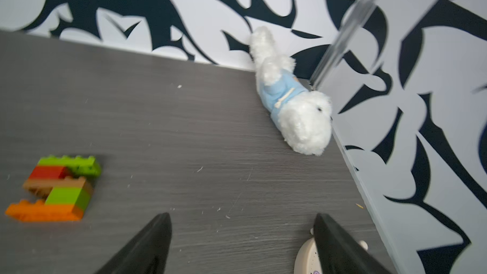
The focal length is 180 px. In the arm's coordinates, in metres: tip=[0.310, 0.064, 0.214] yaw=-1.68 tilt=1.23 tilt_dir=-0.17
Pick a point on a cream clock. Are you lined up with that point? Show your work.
Cream clock: pixel (304, 263)
Where the gripper would land, going straight down: (219, 271)
Offset right in the image ≈ 0.111 m
Offset up in the image ≈ 0.007 m
Image right, in the arm's axes = (cos(yaw), sin(yaw)) = (cos(-1.68), sin(-1.68)) = (-0.109, -0.994)
Image up, in the arm's axes = (-sin(yaw), cos(yaw)) = (0.994, -0.109)
Move = offset right × image right + offset up × image up = 0.111 × (-0.109, -0.994) + 0.007 × (0.994, -0.109) = (-0.005, -0.111) m
New position = tip + move = (0.310, 0.064) + (-0.005, -0.111) = (0.305, -0.047) m
Distance to move = √((-0.005)² + (-0.111)²) = 0.111 m
Lined up (within 0.02 m)? 0.111 ≥ 0.02, so no
